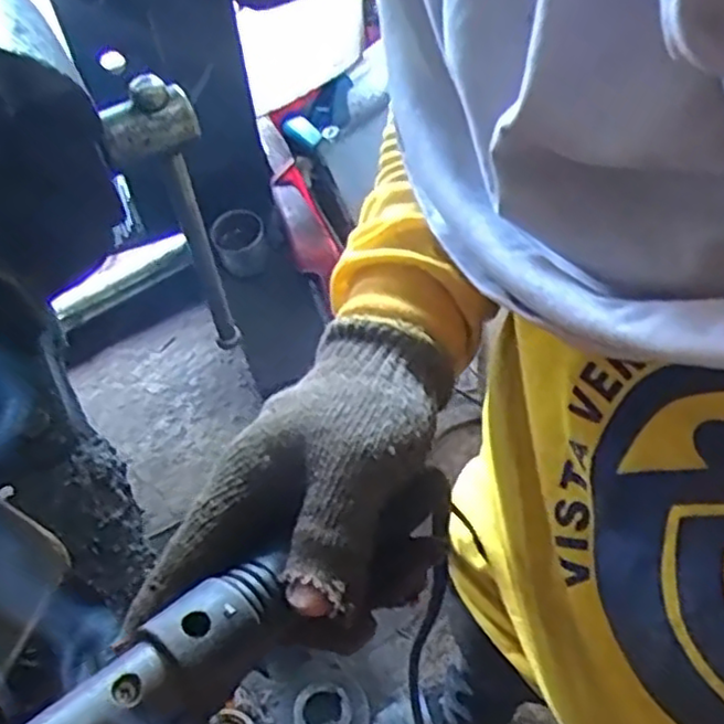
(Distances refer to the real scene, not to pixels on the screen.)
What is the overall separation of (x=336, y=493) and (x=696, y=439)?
0.119 meters

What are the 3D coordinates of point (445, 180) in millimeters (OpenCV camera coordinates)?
(29, -63, 259)

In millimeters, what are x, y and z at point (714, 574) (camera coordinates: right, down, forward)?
(112, 68, 238)

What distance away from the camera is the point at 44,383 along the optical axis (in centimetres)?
42.5

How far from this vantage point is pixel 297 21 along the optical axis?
4.148 ft

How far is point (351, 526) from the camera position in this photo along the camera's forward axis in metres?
0.262

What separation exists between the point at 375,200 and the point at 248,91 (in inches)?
38.96

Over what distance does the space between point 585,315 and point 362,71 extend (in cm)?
110.9

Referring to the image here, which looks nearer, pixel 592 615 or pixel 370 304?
pixel 592 615

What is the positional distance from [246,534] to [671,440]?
0.152 meters

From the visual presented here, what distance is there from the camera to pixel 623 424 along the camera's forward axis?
254mm

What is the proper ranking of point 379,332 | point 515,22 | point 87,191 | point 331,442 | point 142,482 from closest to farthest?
point 515,22 < point 331,442 < point 379,332 < point 87,191 < point 142,482

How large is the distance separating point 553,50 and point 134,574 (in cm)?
31.2

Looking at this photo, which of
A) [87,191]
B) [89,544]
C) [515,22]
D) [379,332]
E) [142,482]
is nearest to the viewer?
[515,22]

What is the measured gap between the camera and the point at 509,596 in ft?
1.394

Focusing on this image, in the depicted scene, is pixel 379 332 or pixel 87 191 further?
pixel 87 191

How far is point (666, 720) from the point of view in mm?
266

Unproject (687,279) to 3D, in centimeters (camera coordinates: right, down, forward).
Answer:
(8.6, -2.2, 19.8)

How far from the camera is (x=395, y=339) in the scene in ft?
1.035

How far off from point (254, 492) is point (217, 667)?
6.2cm

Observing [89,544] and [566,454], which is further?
[89,544]

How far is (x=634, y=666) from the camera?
0.274 meters

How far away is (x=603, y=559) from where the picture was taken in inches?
10.94
